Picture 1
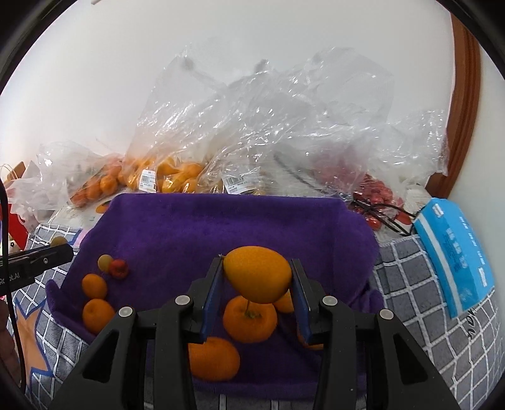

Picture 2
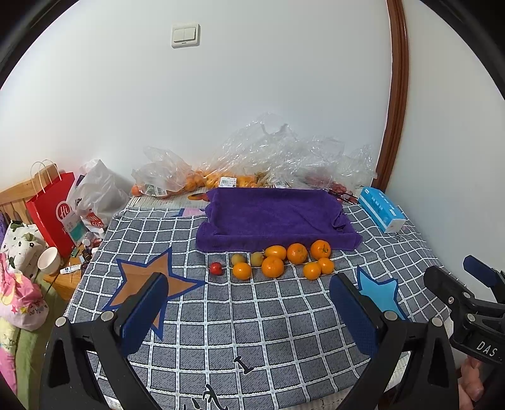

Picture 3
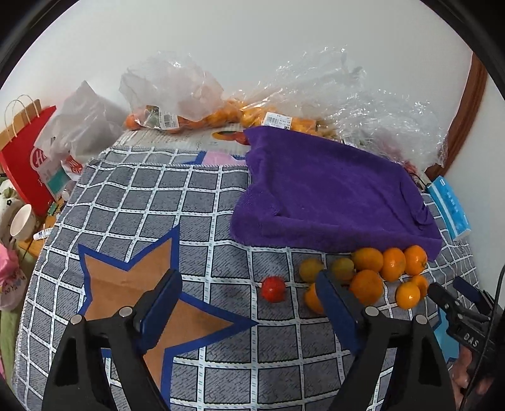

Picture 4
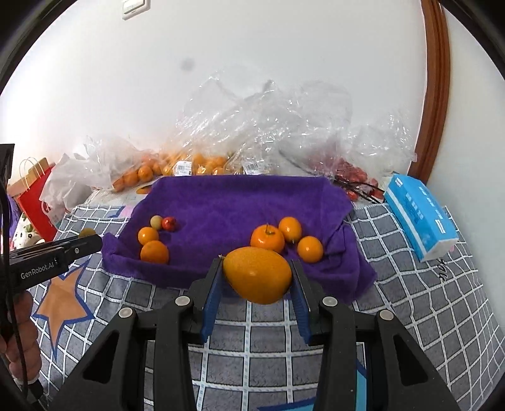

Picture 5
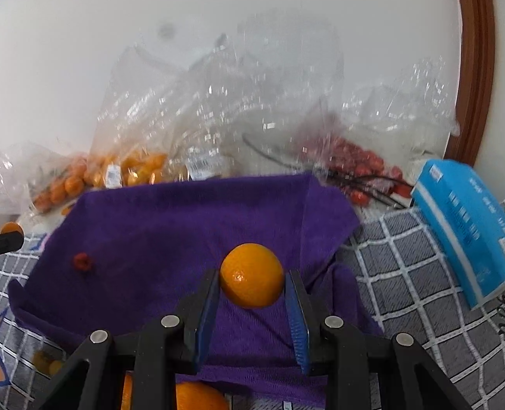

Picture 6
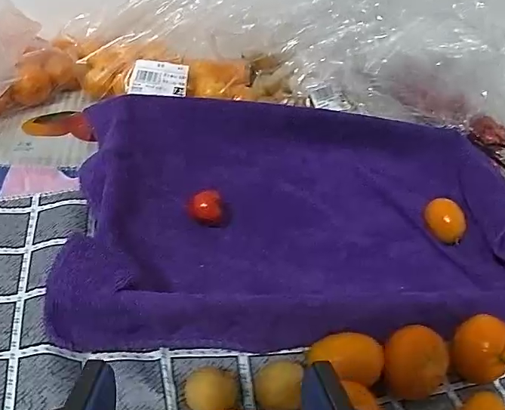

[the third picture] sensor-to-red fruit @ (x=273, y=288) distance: 0.16 metres.
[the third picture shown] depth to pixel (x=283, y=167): 0.28 metres.
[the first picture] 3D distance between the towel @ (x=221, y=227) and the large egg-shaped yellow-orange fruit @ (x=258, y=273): 0.15 metres.
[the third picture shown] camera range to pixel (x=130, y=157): 0.26 metres.
